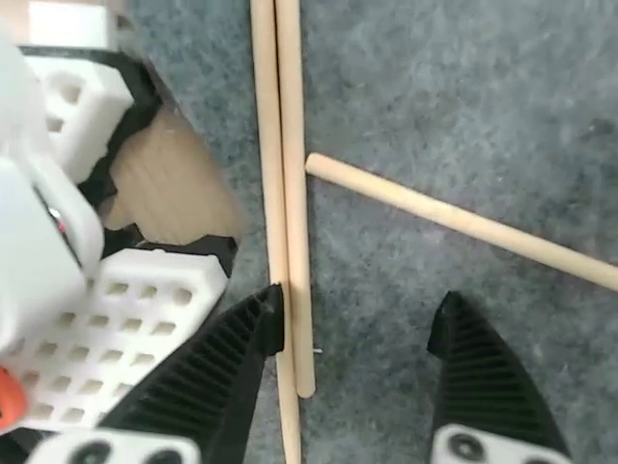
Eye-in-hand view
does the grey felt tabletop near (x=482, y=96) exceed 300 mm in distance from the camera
no
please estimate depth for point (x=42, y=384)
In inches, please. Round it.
5 in
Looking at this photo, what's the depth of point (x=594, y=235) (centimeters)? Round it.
13 cm
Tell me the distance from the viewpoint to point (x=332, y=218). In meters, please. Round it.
0.13 m
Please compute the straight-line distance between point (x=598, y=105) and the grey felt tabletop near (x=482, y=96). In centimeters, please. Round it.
3 cm
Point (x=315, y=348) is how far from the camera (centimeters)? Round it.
14 cm
